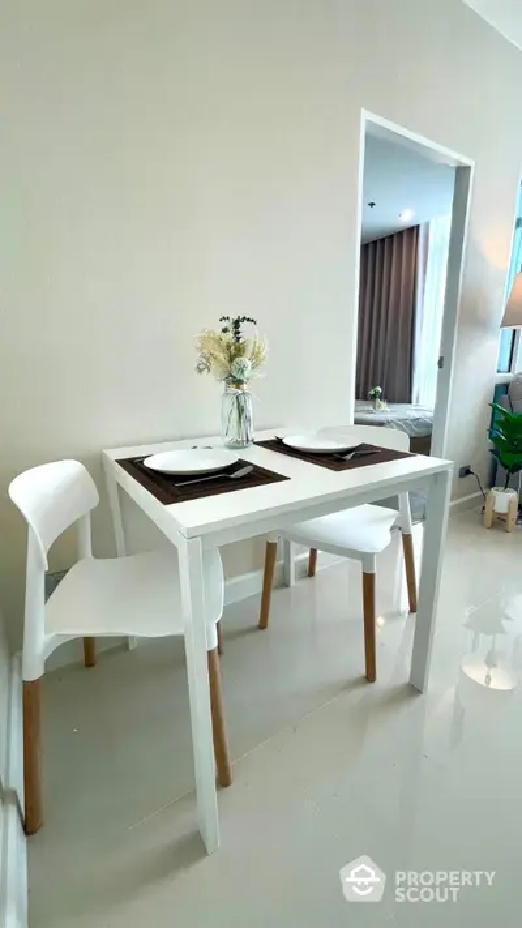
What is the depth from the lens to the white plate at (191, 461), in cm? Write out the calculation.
Edge pixels: (143, 465), (238, 457)
True size across the line of sight ≈ 26.9 cm
Apparent size = √((238 − 143)² + (465 − 457)²) = 95 px
Focal length ≈ 430 px
Depth = focal length × true size ÷ apparent size = 430 × 26.9 ÷ 95 = 121.8 cm
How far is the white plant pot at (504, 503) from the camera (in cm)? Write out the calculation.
Edge pixels: (493, 501), (517, 501)
True size across the line of sight ≈ 14.8 cm
Apparent size = 517 − 493 = 24 px
Depth = focal length × true size ÷ apparent size = 430 × 14.8 ÷ 24 = 265.2 cm
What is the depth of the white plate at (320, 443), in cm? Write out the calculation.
Edge pixels: (280, 439), (359, 444)
True size across the line of sight ≈ 25.1 cm
Apparent size = √((359 − 280)² + (444 − 439)²) = 79 px
Depth = focal length × true size ÷ apparent size = 430 × 25.1 ÷ 79 = 136.6 cm
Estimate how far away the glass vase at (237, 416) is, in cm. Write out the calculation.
Edge pixels: (234, 386), (237, 449)
True size across the line of sight ≈ 20.7 cm
Apparent size = √((237 − 234)² + (449 − 386)²) = 63 px
Depth = focal length × true size ÷ apparent size = 430 × 20.7 ÷ 63 = 141.3 cm
